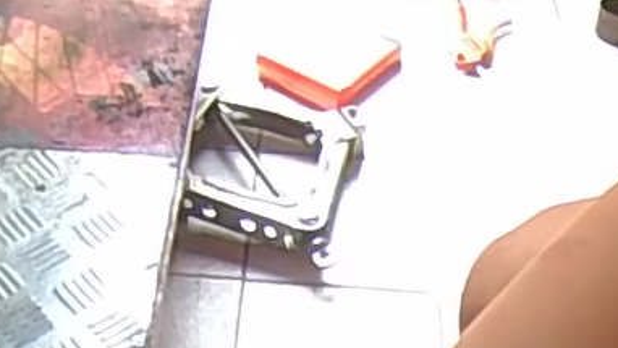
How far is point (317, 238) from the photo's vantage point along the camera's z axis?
978 millimetres

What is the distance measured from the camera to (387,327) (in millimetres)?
965

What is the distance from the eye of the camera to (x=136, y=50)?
3.102ft

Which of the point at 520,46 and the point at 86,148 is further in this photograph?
the point at 520,46

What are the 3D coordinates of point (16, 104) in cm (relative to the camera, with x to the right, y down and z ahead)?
(-26.2, -6.2, 86.9)

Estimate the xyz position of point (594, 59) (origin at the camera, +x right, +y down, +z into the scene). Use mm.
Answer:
(371, -149, 1292)

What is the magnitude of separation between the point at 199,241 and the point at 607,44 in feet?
2.06

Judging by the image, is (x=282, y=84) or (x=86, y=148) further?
(x=282, y=84)

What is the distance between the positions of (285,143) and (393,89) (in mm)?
156

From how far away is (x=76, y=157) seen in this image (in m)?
0.83

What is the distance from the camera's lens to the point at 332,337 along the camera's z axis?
3.130ft

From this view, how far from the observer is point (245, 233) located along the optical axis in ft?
3.27

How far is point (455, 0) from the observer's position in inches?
52.14

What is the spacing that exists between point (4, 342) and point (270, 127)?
19.58 inches

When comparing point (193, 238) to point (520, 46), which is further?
point (520, 46)

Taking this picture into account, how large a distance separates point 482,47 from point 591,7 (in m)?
0.17

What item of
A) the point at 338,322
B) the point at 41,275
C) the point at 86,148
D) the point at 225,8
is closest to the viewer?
the point at 41,275

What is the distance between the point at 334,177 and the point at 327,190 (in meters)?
0.03

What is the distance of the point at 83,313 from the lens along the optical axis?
2.319ft

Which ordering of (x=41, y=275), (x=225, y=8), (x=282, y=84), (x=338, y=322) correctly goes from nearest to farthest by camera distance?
(x=41, y=275) → (x=338, y=322) → (x=282, y=84) → (x=225, y=8)

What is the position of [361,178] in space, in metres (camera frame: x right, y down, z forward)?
(0.058, 0.005, 1.087)

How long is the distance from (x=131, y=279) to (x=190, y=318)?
20.7 cm

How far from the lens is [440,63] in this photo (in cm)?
123.7
